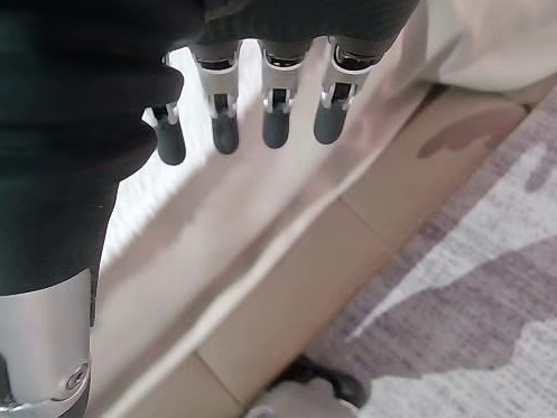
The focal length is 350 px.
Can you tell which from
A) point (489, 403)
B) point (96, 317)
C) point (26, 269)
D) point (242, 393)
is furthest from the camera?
point (489, 403)

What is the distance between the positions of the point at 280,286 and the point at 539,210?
1.615ft

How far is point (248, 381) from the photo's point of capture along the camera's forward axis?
0.357 metres

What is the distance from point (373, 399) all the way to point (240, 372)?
28.4cm

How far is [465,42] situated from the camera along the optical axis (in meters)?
0.359

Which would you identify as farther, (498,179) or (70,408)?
(498,179)

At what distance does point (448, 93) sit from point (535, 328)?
14.92 inches

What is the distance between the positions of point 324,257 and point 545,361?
40.7 cm

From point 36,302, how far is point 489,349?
63.7 cm

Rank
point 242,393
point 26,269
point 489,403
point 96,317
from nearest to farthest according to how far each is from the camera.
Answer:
point 26,269 < point 96,317 < point 242,393 < point 489,403

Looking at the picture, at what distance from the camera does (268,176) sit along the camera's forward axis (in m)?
0.292

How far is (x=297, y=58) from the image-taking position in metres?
0.136

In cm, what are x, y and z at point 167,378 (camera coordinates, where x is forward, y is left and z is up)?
(33.7, 10.9, -16.6)

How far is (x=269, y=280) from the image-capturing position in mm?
366

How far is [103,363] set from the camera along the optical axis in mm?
272

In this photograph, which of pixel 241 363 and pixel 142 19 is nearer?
pixel 142 19

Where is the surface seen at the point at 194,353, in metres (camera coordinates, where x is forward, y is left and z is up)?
(0.345, 0.084, -0.144)

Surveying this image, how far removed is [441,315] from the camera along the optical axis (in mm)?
570

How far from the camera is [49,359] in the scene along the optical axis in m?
0.058

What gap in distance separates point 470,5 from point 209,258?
31.9cm

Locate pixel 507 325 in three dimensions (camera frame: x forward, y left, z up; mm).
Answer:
(562, -334, -172)

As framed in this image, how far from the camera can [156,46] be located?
0.059 metres

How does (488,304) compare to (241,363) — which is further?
(488,304)
